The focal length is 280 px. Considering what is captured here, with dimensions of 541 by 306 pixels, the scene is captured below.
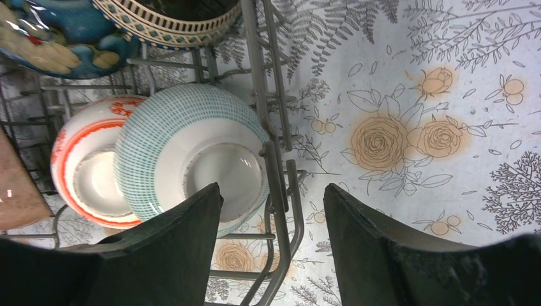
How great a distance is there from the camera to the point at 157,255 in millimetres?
70

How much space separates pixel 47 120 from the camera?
1.032ft

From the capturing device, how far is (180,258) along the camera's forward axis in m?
0.09

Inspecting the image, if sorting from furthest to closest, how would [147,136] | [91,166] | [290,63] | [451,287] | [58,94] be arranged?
[58,94]
[290,63]
[91,166]
[147,136]
[451,287]

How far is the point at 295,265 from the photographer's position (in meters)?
0.25

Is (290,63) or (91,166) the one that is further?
(290,63)

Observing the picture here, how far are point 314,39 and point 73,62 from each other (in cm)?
17.3

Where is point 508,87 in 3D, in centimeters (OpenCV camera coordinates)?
(15.2, -4.5, 17.7)

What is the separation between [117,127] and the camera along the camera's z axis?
0.19m

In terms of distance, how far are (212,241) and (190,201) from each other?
2.5 centimetres

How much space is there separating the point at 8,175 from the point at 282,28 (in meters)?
0.27

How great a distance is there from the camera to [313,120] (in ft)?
0.72

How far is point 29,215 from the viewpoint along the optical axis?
256 millimetres

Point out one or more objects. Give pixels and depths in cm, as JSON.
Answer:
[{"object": "pale green bowl", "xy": [191, 153], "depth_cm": 15.5}]

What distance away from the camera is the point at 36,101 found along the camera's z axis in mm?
315

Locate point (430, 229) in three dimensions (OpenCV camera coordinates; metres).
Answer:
(0.119, 0.055, 0.205)

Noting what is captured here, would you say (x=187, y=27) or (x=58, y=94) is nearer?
(x=187, y=27)

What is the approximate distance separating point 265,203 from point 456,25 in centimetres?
19.2
